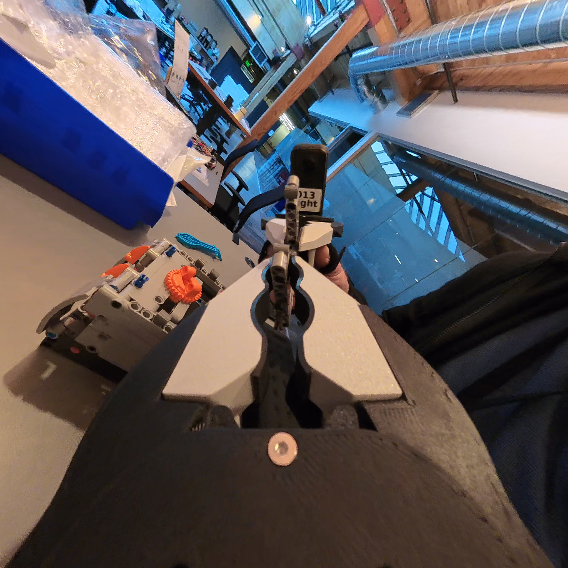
What is the distance between the camera and the point at (x=43, y=489)? Measure in centimetres. Roughly is fine. Format: JSON
Answer: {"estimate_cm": 14}
the depth at the point at (x=565, y=115)? Measure in centimetres. Roughly is fine. Format: JSON
Answer: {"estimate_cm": 186}
From this vantage point, how far off is the point at (x=183, y=43)? Measure in centimetres. Roughly is fine. Format: JSON
Answer: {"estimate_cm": 155}
